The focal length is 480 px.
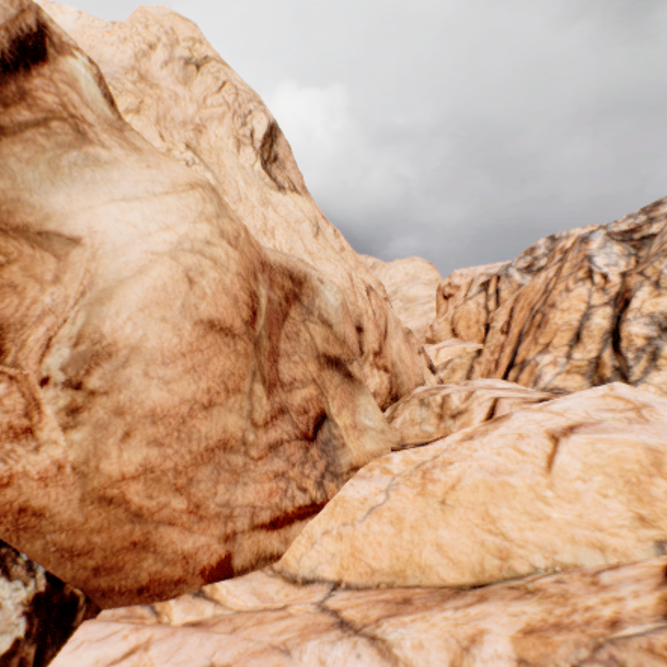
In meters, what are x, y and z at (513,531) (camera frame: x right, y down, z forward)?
(2.74, 3.04, 7.19)

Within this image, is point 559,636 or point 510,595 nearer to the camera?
point 559,636

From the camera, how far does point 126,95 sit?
615 inches

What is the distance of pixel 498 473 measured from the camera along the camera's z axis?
802 centimetres

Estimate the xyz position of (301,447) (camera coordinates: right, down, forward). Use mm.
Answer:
(-598, 2104, 8672)

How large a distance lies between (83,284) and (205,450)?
3.14 metres

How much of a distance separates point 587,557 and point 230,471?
5453 millimetres

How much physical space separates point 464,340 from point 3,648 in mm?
39042

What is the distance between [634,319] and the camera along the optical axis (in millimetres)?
18791

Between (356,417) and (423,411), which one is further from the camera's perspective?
(423,411)

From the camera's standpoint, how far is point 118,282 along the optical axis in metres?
7.26

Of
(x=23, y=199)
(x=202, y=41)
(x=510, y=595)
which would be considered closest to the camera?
(x=510, y=595)

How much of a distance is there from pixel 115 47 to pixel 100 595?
16.5 meters

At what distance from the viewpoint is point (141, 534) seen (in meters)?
7.14

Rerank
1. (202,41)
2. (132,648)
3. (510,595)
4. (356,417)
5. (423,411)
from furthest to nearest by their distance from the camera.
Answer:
(202,41), (423,411), (356,417), (132,648), (510,595)

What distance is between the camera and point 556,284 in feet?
80.7

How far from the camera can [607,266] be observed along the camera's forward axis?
75.0 feet

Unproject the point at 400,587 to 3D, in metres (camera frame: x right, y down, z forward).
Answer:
(1.03, 3.92, 7.16)

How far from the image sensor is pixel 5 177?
7406mm

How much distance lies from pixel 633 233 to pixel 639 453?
66.1 ft

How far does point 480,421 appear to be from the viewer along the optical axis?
10.6 meters

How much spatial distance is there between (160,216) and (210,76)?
10.8 metres

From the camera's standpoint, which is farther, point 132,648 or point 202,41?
point 202,41
